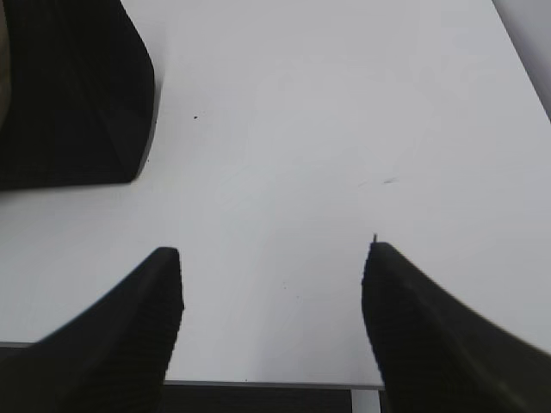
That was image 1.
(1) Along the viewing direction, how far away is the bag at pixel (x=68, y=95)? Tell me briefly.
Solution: 33.3 centimetres.
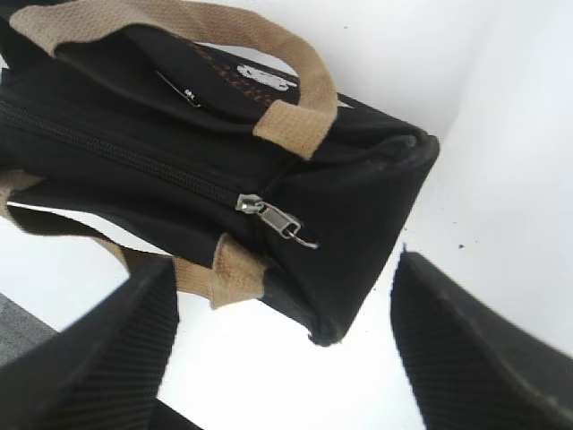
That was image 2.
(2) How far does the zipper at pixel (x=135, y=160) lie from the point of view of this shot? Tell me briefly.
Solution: 18.3 centimetres.
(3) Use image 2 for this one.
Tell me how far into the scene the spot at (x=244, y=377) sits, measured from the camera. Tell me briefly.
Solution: 37.9 centimetres from the camera.
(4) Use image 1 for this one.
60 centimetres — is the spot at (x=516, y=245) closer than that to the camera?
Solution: Yes
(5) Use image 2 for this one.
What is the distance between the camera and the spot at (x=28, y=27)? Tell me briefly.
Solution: Estimated at 17.5 centimetres.
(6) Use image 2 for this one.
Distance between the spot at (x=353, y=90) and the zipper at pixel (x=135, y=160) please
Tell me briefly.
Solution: Estimated: 20.6 centimetres.
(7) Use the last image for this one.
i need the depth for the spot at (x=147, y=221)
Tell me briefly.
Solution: Close to 18.8 centimetres.
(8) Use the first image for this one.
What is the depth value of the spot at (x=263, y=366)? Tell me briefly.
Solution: Its depth is about 31.0 centimetres.
